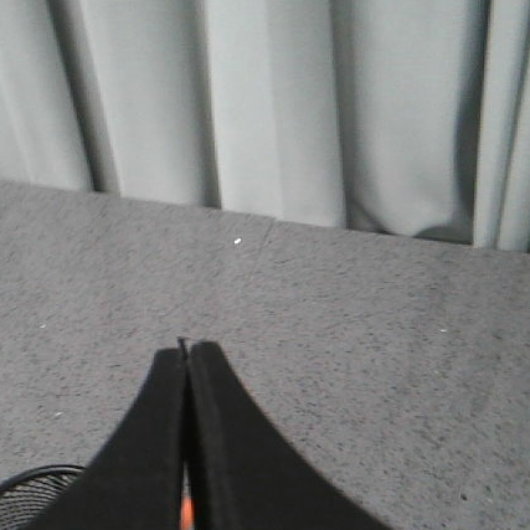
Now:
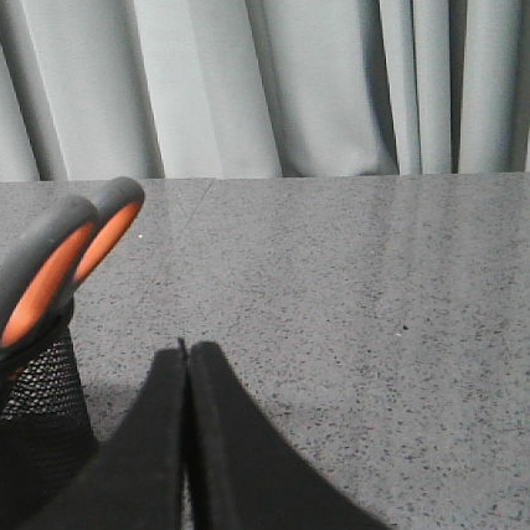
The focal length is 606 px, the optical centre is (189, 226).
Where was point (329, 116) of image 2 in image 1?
[406, 170]
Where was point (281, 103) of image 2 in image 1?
[355, 150]
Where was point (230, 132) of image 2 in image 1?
[296, 180]
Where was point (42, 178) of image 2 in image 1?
[95, 188]
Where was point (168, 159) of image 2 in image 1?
[227, 189]
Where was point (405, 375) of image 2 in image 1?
out of view
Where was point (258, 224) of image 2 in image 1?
[319, 305]
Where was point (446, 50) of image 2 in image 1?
out of view
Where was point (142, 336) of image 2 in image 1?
hidden
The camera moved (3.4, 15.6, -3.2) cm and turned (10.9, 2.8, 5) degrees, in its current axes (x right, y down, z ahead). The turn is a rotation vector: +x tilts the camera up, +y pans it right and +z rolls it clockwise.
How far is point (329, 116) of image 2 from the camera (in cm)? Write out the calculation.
In image 1: (406, 170)
Lens distortion: small
Without the rotation = (406, 170) rotated by (-10.9, -2.8, -5) degrees = (372, 268)
Parallax in y = 268 - 116 = 152 px
Pixels from centre = 268 - 226 = 42 px
Depth = (focal length × move down - pixels from centre × move ahead) / parallax = (606 × 15.6 - 42 × (-3.2)) / 152 = (9453.6 - (-134.4)) / 152 = 9588 / 152 = 63.1 cm
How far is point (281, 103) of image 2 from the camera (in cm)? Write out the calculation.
In image 1: (355, 150)
Lens distortion: small
Without the rotation = (355, 150) rotated by (-10.9, -2.8, -5) degrees = (320, 253)
Parallax in y = 253 - 103 = 150 px
Pixels from centre = 253 - 226 = 27 px
Depth = (focal length × move down - pixels from centre × move ahead) / parallax = (606 × 15.6 - 27 × (-3.2)) / 150 = (9453.6 - (-86.4)) / 150 = 9540 / 150 = 63.6 cm
